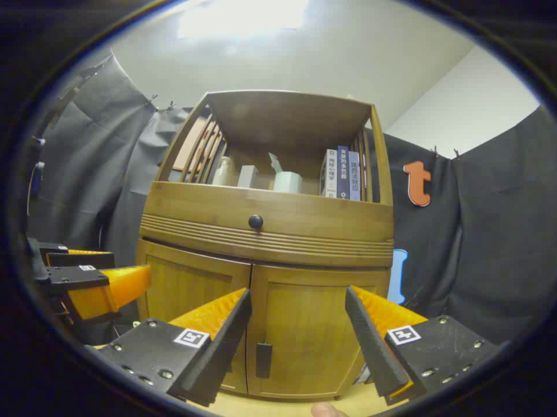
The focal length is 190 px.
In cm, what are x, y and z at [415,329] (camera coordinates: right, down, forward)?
(6.8, 7.0, 5.5)

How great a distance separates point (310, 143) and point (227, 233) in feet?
1.895

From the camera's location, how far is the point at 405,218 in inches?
28.79

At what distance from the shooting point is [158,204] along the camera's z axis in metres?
0.331

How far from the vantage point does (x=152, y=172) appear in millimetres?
685

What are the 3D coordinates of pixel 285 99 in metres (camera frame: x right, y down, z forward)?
(0.015, -0.419, 0.531)

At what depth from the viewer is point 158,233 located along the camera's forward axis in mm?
308

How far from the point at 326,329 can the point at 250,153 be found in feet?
2.359

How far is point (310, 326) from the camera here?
266mm

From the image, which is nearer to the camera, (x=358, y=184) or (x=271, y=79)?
(x=358, y=184)

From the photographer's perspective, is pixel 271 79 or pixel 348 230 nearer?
pixel 348 230

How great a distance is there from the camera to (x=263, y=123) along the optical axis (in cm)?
64.1

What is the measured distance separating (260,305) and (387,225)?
0.290 metres

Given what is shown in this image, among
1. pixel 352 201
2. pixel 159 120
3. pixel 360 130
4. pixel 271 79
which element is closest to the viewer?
pixel 352 201

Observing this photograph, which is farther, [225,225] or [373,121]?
[373,121]

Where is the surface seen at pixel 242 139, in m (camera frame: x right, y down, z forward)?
(-0.158, -0.332, 0.729)

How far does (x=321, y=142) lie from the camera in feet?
2.289

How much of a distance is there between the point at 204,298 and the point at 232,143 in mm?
697

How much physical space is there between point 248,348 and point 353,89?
9.896ft

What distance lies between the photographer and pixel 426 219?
2.328ft

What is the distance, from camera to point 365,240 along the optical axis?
302mm

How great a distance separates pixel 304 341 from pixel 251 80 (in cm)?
279.3

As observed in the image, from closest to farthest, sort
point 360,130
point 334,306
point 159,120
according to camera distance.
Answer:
1. point 334,306
2. point 360,130
3. point 159,120
